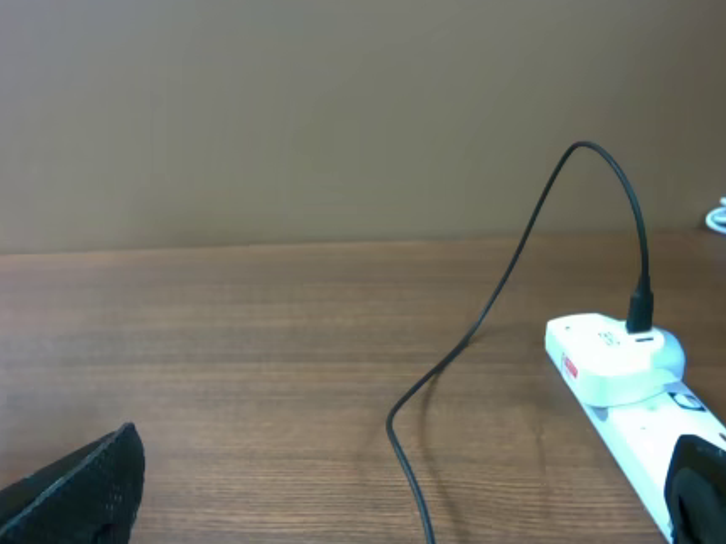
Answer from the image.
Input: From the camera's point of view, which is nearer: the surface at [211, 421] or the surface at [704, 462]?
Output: The surface at [704, 462] is in front.
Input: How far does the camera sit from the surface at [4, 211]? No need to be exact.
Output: About 27 inches from the camera.
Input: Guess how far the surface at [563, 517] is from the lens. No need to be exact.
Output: Roughly 11 inches.
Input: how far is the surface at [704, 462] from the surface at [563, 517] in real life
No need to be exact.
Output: The distance is about 9 inches.
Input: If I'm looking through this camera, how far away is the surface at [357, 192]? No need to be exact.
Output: Roughly 24 inches from the viewpoint.
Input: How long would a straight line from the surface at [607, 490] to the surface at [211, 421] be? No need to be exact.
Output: Close to 10 inches.
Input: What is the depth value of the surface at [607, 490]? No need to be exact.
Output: It's about 12 inches away.
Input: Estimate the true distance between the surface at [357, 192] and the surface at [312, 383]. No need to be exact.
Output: Around 10 inches.
